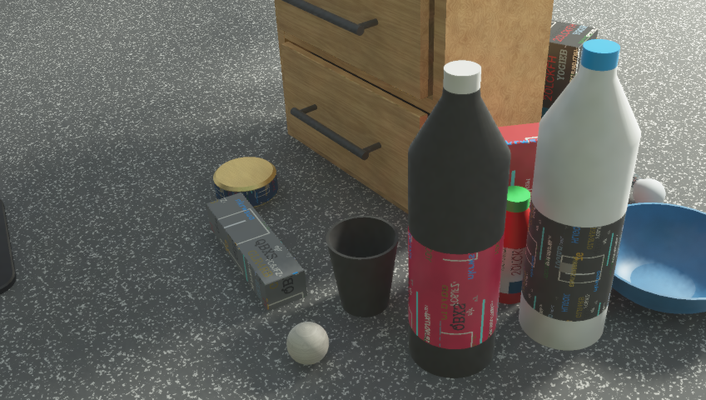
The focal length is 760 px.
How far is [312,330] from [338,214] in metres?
0.26

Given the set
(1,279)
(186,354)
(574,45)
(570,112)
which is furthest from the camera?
(574,45)

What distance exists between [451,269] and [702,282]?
34.7 cm

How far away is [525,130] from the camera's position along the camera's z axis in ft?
2.66

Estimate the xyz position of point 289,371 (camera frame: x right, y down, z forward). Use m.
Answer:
(-0.064, 0.173, 0.768)

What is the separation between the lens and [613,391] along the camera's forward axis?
0.73m

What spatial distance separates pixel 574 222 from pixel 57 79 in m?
1.04

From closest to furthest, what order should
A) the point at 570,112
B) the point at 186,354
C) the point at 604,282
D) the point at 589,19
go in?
the point at 570,112 < the point at 604,282 < the point at 186,354 < the point at 589,19

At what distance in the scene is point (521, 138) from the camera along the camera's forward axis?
2.613 ft

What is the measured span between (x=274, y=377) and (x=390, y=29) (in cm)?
39.8

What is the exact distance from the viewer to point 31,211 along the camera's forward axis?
40.54 inches

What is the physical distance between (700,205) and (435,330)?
0.46 m

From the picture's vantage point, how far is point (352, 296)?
0.81 m

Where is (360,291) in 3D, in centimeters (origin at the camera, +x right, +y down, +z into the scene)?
(0.7, 9.6, 80.1)

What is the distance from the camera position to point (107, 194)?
3.465 ft

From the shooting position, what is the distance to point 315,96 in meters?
1.04

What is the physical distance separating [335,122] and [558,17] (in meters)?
0.72

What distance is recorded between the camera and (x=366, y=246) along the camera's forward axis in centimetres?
84.6

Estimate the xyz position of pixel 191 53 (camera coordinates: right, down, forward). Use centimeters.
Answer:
(-30.8, -28.0, 145.6)

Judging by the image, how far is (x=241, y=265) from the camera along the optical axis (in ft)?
2.92

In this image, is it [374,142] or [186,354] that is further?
[374,142]

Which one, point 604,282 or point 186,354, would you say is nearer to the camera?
point 604,282
